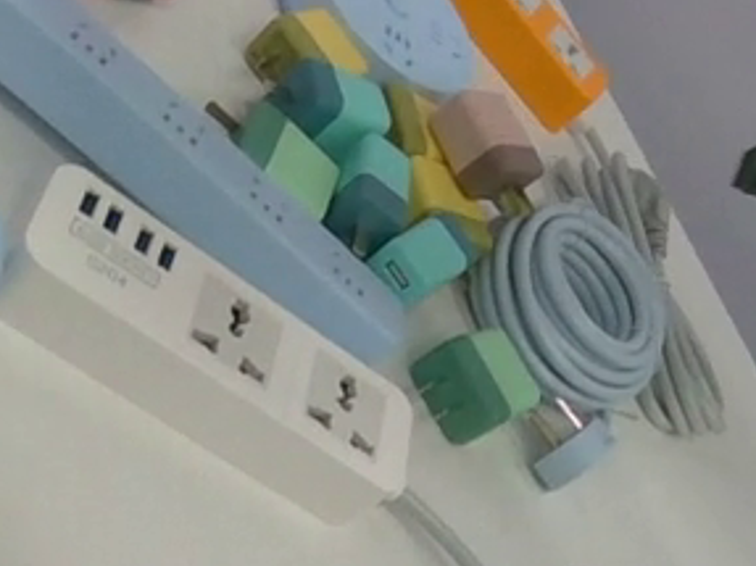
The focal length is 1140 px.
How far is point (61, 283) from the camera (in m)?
0.35
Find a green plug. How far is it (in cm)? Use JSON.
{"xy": [475, 385], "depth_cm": 47.1}
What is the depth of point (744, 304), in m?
0.80
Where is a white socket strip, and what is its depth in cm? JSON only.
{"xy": [119, 296], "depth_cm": 36.0}
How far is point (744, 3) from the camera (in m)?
0.78
